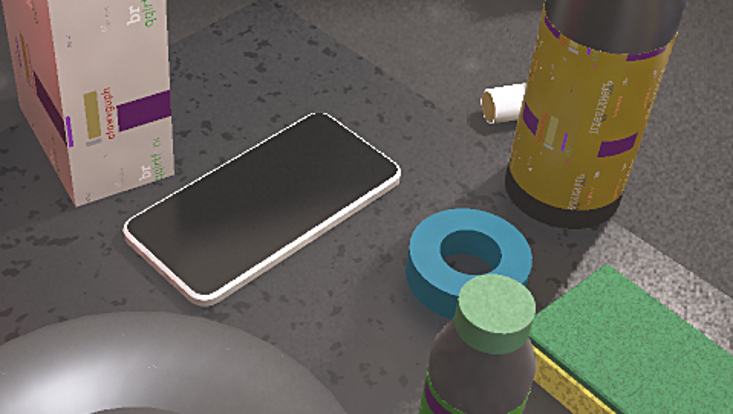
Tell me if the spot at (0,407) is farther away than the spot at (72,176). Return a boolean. false
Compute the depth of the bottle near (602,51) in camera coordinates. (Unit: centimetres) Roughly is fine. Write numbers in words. fifty-six centimetres
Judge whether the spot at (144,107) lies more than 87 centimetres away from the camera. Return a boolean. false
